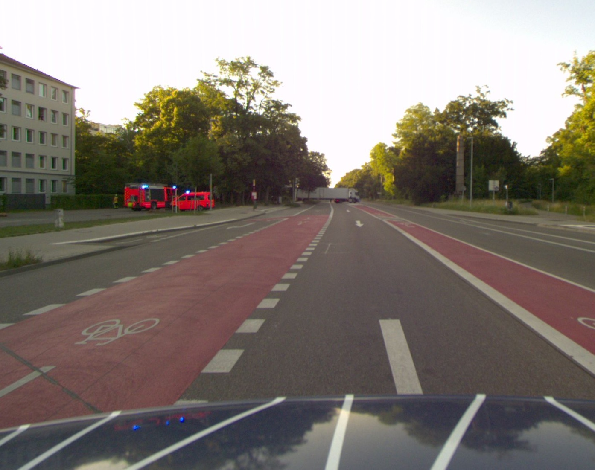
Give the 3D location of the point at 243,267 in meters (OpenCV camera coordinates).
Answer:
(-1.23, 0.75, 9.84)

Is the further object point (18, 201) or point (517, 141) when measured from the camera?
point (517, 141)

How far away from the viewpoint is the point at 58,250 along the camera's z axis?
13.6 m

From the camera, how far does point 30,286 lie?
894 cm

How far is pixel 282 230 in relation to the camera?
19.2 meters

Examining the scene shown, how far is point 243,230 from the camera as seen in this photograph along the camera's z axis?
809 inches

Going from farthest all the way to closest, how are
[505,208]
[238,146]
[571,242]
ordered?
[238,146] > [505,208] > [571,242]

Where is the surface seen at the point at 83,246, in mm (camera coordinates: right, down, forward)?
(-7406, 331, 15094)

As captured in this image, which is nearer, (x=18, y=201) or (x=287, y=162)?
(x=18, y=201)

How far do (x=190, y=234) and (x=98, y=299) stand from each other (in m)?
12.2

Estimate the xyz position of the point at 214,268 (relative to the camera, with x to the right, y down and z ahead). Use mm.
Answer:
(-1865, 776, 9712)

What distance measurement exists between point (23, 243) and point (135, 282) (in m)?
9.00

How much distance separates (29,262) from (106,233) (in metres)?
8.80

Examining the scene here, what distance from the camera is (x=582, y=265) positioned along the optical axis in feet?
29.1

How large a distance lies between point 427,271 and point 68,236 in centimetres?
1501

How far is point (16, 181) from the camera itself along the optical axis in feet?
175

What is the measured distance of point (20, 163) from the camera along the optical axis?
176 ft

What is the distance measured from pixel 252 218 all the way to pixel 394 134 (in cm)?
5212

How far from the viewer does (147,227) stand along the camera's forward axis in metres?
21.5

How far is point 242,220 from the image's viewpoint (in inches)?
1133

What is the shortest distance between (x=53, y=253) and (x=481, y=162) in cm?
5996

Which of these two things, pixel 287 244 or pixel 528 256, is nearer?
pixel 528 256

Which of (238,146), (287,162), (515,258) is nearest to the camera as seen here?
(515,258)
